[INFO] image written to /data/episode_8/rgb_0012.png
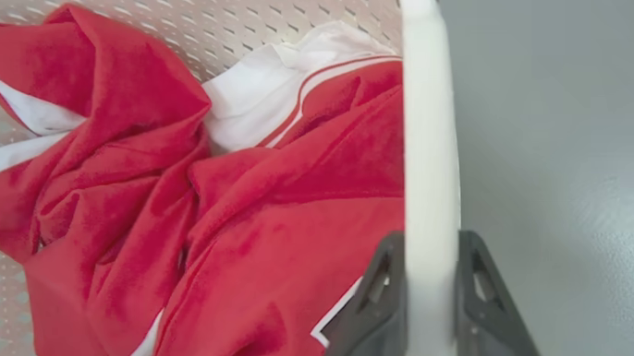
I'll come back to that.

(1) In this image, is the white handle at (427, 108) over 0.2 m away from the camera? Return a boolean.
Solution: false
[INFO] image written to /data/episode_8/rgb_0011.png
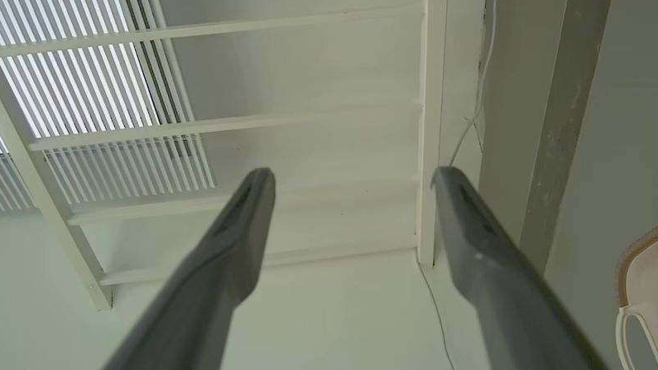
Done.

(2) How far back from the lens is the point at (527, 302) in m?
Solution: About 0.072 m from the camera.
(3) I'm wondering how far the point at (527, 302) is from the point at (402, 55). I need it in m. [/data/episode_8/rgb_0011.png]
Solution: About 1.010 m apart.
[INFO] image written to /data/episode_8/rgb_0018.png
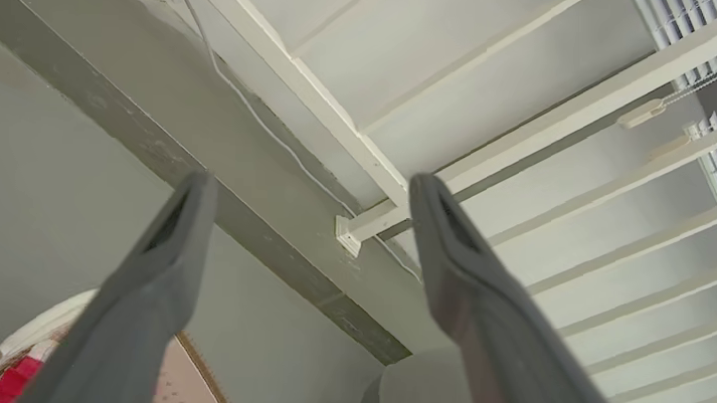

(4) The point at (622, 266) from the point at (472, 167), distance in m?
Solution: 0.488 m or so.
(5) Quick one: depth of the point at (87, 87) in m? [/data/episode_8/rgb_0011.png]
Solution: Looks like 0.858 m.
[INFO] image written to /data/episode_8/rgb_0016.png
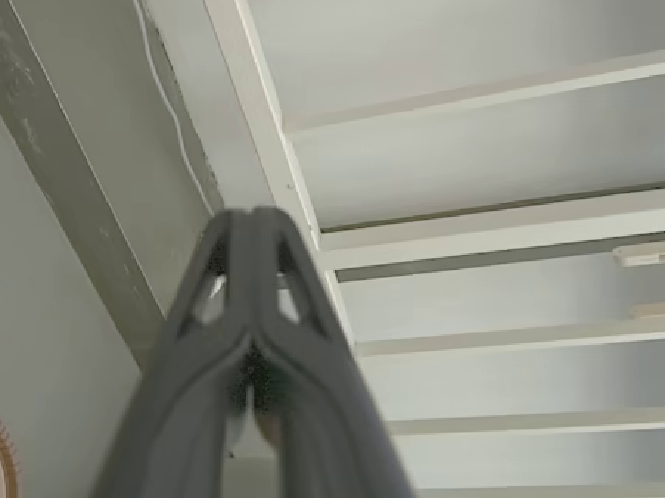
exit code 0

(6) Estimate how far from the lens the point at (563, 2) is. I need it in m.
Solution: I'd say 1.000 m.
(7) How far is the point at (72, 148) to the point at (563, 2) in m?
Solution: Roughly 0.684 m.
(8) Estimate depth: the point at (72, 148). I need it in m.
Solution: It's about 0.754 m away.
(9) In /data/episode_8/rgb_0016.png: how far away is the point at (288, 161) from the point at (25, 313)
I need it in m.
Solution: Approximately 0.365 m.
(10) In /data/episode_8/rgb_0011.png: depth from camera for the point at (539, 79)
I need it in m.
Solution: It's 0.702 m away.
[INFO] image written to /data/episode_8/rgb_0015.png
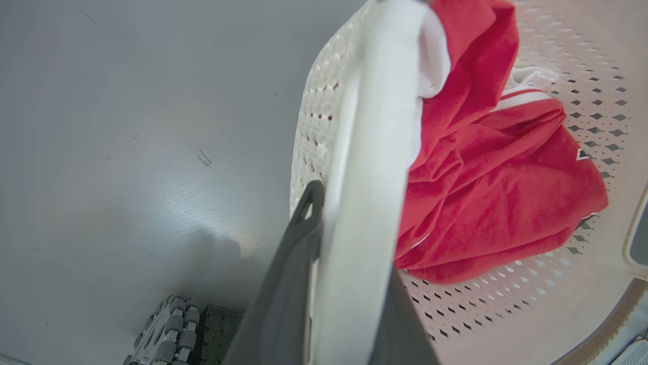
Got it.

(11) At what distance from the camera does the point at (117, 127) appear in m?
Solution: Somewhere near 0.161 m.
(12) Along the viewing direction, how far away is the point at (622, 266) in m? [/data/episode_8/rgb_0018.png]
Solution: About 1.186 m.
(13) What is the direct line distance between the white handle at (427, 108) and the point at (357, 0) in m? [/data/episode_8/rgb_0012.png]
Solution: My estimate is 0.111 m.
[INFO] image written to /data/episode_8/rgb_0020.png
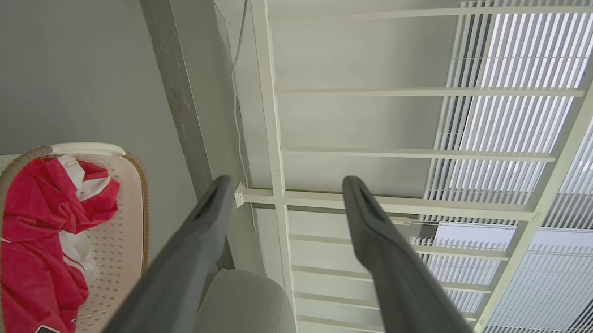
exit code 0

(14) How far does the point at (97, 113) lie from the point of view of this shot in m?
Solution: Maybe 0.491 m.
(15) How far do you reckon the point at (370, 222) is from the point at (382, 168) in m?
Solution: About 1.070 m, straight-line.
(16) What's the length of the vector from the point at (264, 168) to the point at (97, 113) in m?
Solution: Looks like 0.757 m.
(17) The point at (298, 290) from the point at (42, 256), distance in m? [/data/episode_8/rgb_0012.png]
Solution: Roughly 0.154 m in a straight line.
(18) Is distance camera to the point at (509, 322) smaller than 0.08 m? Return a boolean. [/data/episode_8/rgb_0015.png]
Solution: false
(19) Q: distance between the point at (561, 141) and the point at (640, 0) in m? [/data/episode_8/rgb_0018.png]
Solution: About 0.359 m.
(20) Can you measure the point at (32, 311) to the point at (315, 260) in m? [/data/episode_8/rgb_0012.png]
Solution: Estimated: 0.178 m.
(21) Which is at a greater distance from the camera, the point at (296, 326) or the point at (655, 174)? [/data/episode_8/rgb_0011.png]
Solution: Farther: the point at (296, 326)
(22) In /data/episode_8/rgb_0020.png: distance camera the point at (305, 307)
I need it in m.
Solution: Depth: 1.365 m.
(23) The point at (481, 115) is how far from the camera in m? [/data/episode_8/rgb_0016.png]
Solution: Its depth is about 1.076 m.
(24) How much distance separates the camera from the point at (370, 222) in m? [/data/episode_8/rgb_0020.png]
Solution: The depth is 0.078 m.
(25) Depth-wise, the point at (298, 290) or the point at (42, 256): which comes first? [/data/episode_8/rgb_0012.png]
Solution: The point at (298, 290) is closer.
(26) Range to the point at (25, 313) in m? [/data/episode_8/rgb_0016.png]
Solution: Maybe 0.737 m.
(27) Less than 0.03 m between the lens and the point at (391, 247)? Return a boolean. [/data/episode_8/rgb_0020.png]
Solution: false
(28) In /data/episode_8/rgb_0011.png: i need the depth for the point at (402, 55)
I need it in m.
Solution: The camera is 1.006 m from the point at (402, 55).
